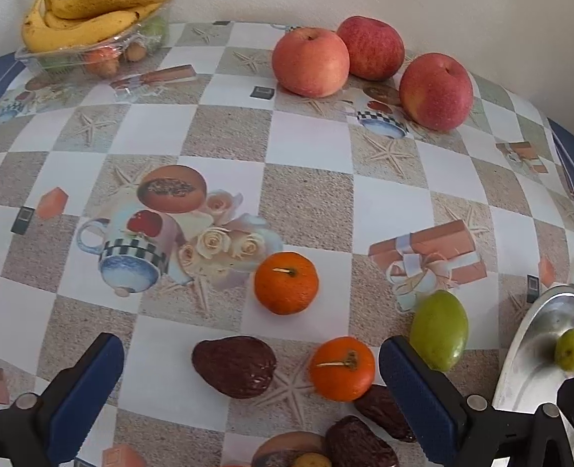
**What distance is the apples at column 310, row 63 from the camera at?**
22.7 cm

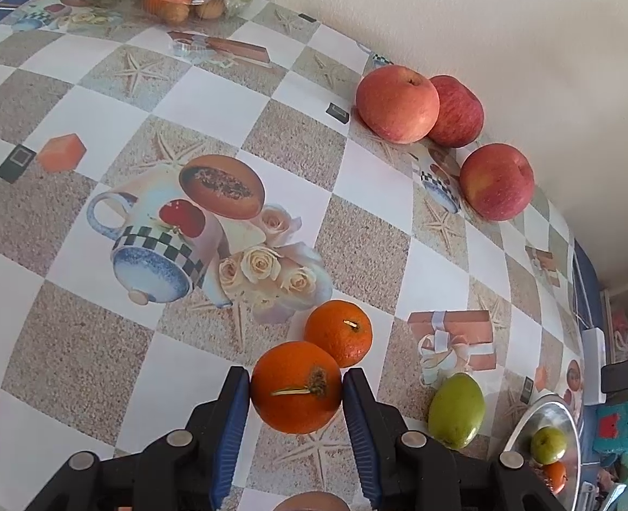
**What distance is the table at column 512, row 293 from the camera at?**
27.3 cm

